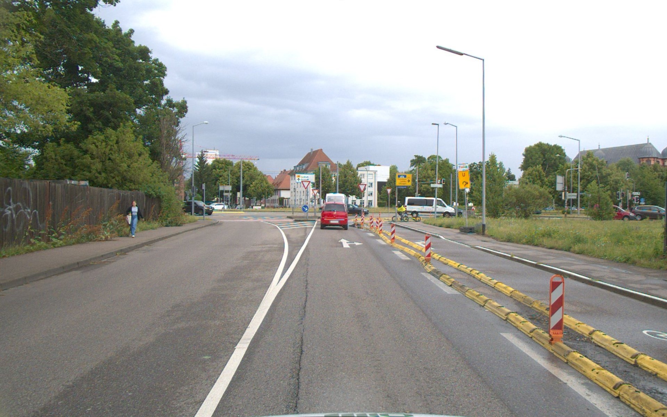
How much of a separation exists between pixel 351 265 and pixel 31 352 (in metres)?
8.73

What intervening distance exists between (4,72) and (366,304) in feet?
26.6

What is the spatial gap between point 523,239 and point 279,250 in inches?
396

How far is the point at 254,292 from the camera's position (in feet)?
31.8

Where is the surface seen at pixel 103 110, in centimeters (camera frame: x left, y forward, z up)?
(1725, 4105, 660)

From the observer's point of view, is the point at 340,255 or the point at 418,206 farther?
the point at 418,206

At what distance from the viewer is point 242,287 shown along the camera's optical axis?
10326mm

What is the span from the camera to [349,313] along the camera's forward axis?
7859 mm

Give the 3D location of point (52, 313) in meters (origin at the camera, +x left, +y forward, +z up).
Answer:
(4.11, 8.05, -1.49)

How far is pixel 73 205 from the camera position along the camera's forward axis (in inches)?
817

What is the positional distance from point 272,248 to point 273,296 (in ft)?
32.2

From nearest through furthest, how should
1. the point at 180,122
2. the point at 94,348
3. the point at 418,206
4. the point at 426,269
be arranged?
the point at 94,348 < the point at 426,269 < the point at 180,122 < the point at 418,206

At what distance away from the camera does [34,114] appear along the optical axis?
11.2m

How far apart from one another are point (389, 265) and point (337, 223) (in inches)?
768

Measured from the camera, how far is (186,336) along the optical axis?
6521 millimetres

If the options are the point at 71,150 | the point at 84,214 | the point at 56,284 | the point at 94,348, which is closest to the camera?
the point at 94,348

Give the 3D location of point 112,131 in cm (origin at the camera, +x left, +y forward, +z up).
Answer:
(1471, 3635, 455)

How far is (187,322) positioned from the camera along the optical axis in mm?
7310

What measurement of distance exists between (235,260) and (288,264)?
206 centimetres

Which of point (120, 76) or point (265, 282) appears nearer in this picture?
point (265, 282)

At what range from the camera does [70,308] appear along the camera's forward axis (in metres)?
8.47

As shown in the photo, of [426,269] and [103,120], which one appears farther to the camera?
[103,120]

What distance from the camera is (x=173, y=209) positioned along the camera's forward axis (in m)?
37.0
